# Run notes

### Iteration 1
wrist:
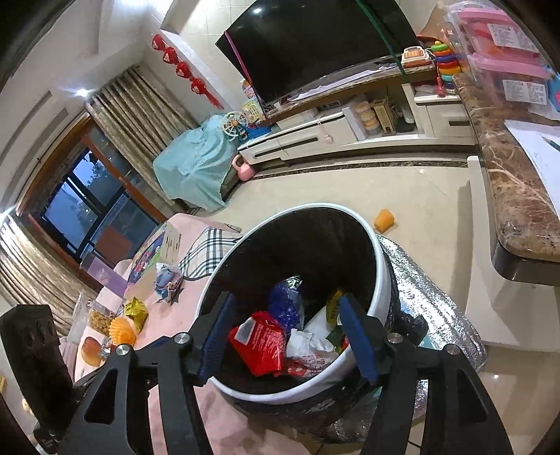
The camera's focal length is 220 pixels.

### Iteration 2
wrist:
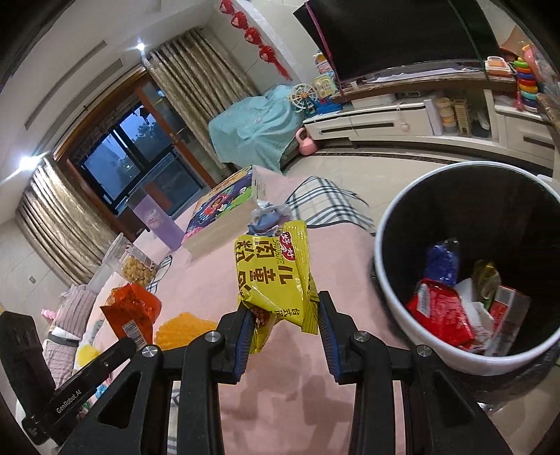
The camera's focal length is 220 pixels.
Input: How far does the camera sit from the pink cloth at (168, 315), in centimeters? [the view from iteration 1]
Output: 32.1cm
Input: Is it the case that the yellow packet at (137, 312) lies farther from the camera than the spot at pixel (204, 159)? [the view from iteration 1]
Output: No

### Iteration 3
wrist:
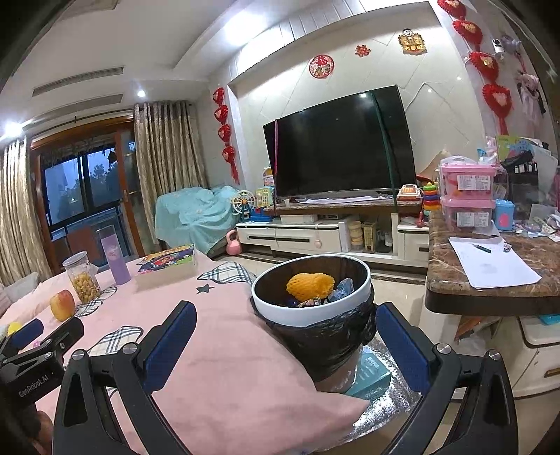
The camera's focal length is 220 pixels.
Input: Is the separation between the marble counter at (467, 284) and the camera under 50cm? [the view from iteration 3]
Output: Yes
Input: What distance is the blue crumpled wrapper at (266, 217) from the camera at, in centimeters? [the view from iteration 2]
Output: 28.9cm
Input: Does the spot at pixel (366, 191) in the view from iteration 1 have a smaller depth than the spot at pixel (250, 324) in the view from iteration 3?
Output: No
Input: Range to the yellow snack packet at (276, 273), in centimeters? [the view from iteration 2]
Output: 9.9cm
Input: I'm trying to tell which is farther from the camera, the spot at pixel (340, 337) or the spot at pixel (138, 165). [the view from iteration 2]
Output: The spot at pixel (138, 165)
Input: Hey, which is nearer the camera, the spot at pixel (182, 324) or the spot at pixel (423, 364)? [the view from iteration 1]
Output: The spot at pixel (423, 364)
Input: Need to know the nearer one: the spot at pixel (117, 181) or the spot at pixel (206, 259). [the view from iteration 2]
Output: The spot at pixel (206, 259)
